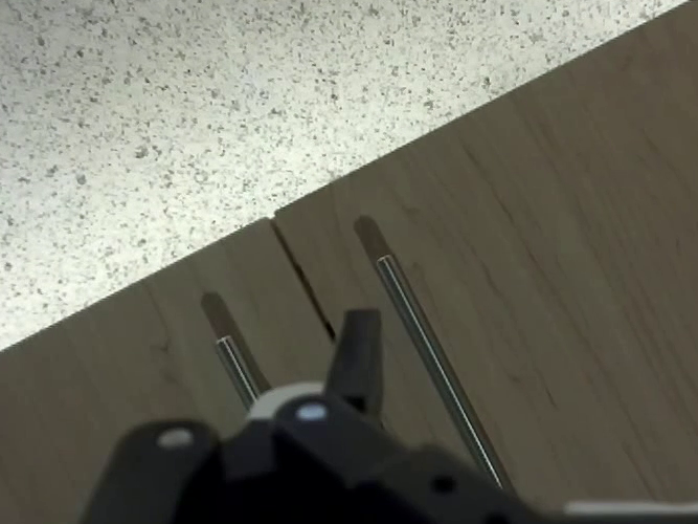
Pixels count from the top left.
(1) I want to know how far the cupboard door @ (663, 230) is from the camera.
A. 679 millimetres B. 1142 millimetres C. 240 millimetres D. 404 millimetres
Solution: D
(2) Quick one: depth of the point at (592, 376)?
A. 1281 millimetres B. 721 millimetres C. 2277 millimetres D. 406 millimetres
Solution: D
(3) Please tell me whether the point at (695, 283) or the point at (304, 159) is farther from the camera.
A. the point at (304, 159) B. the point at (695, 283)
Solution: A
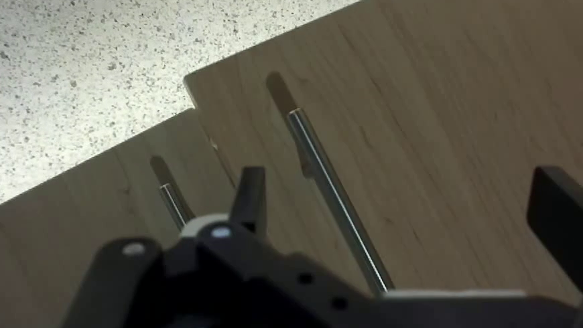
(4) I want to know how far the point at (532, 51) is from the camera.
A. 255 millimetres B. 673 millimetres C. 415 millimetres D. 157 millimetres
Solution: C
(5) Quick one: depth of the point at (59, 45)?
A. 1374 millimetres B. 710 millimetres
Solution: B
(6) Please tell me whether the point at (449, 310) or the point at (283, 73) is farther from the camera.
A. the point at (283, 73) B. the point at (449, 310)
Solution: A
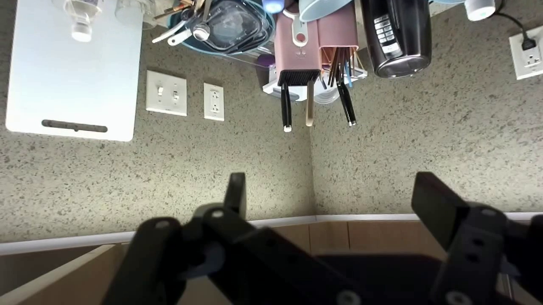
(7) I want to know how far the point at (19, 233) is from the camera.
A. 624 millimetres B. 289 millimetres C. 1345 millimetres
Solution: A
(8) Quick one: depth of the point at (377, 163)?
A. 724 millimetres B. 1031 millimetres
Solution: B
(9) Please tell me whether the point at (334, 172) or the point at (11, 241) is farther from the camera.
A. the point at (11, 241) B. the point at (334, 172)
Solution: B
